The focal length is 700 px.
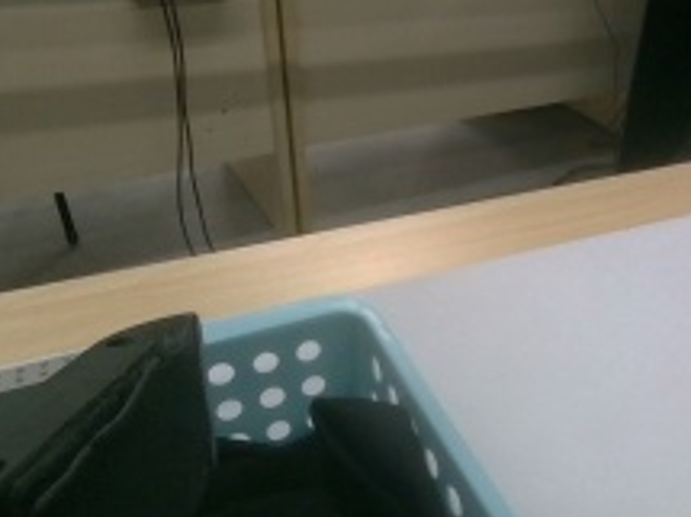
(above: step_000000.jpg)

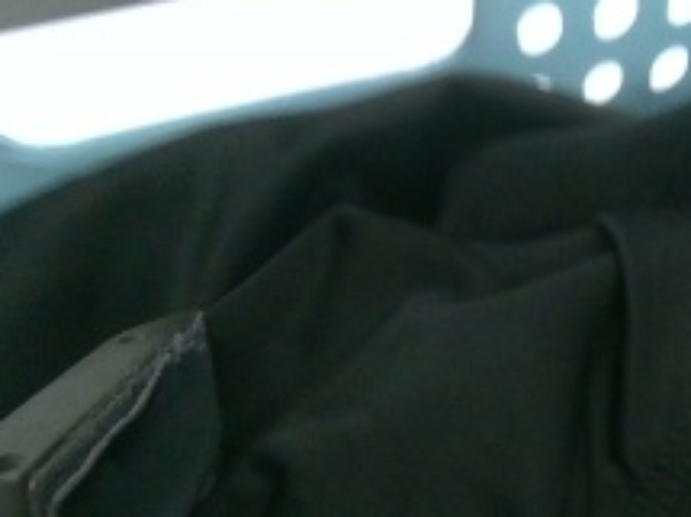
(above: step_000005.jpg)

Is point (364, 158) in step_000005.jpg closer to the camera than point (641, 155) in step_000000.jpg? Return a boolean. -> True
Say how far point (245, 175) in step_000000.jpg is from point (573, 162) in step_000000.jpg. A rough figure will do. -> 3 ft
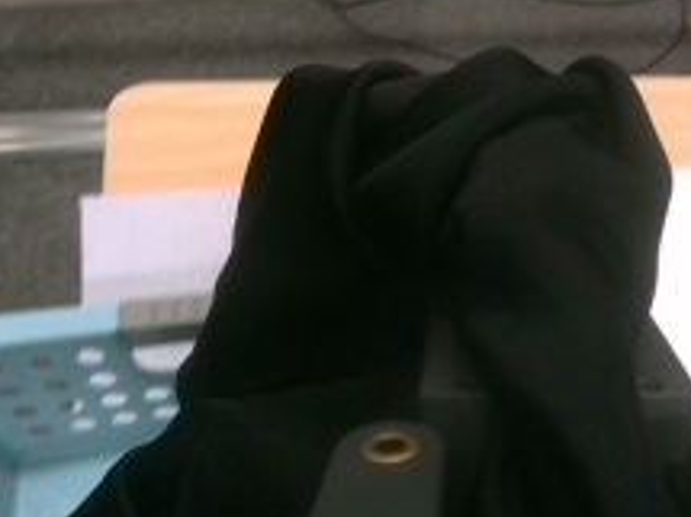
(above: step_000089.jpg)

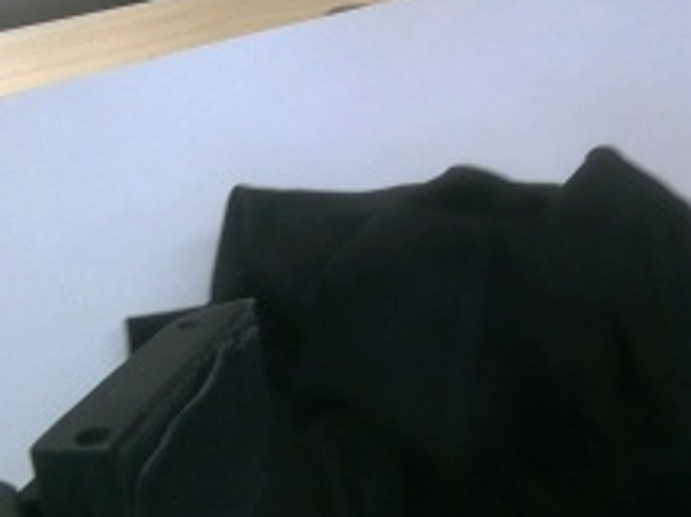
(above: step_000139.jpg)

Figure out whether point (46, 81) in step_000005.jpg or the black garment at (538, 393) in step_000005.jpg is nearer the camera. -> The black garment at (538, 393) in step_000005.jpg
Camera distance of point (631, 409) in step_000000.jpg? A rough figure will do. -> 1 ft
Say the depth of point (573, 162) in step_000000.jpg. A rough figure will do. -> 7 ft
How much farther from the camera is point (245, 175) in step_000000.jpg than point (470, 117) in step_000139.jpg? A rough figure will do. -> 5 ft
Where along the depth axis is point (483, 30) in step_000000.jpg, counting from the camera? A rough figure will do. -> 5 ft
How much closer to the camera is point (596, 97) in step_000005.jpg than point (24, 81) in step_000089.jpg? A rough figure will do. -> 4 ft
